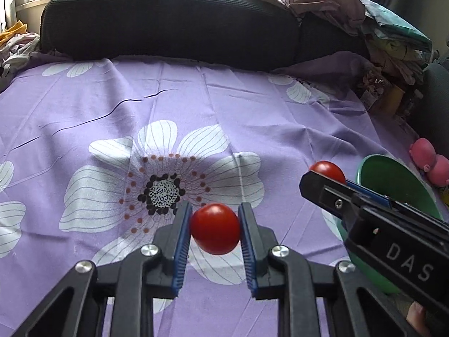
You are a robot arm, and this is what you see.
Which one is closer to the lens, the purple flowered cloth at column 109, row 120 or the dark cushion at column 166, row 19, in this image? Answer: The purple flowered cloth.
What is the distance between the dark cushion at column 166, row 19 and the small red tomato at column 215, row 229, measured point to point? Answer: 51.9cm.
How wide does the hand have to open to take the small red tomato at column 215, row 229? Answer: 2.4cm.
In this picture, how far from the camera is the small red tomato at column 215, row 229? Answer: 10.1cm.
